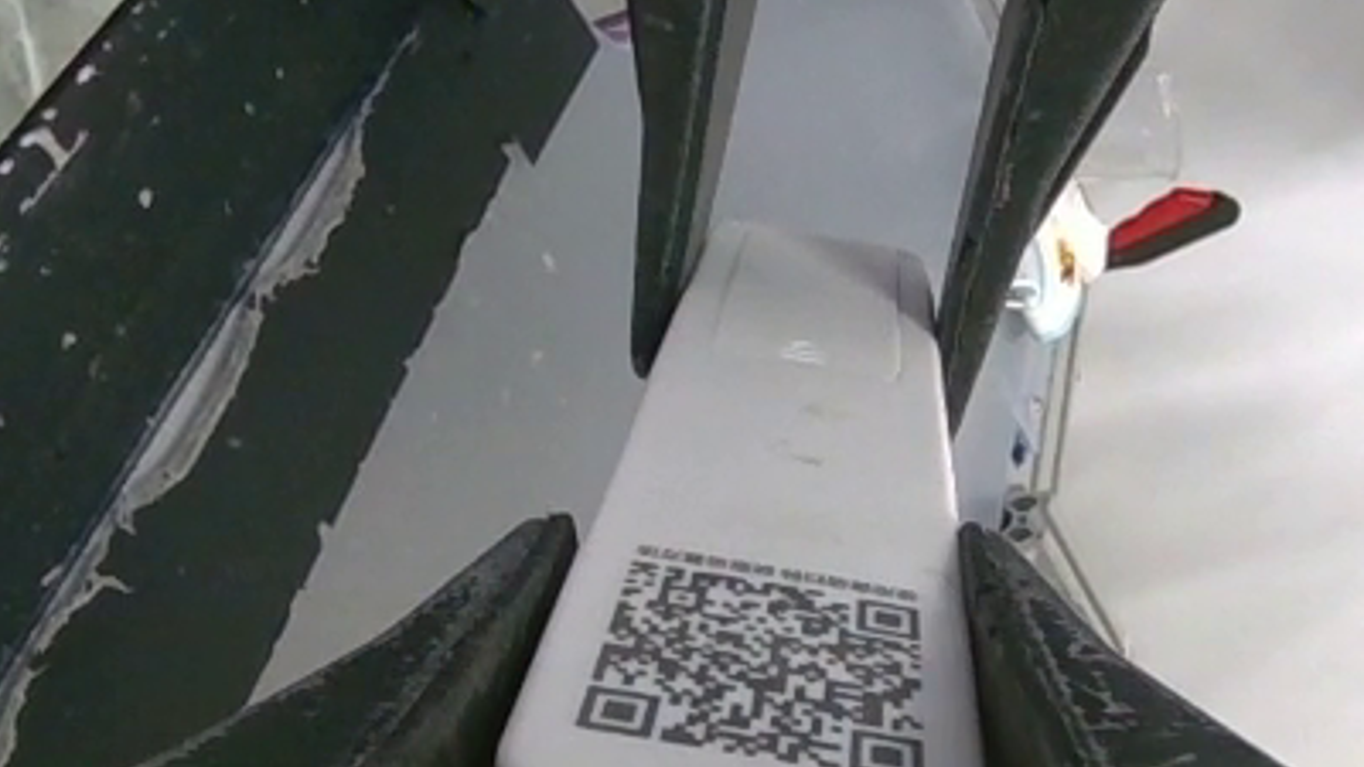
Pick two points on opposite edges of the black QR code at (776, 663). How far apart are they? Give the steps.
Physical size ~ 2.4 cm
Edges: (609, 636), (922, 687)
Size in pixels = sqrt((922 - 609)**2 + (687 - 636)**2) = 317 px
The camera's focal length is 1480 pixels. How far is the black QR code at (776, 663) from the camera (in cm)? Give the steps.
Depth = focal length * physical size / size in pixels = 1480 * 2.4 / 317 = 11.2 cm
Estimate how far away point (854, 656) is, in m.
0.115
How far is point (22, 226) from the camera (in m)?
0.313
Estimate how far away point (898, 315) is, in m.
0.194
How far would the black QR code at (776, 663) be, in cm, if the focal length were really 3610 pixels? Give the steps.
Depth = focal length * physical size / size in pixels = 3610 * 2.4 / 317 = 27.3 cm
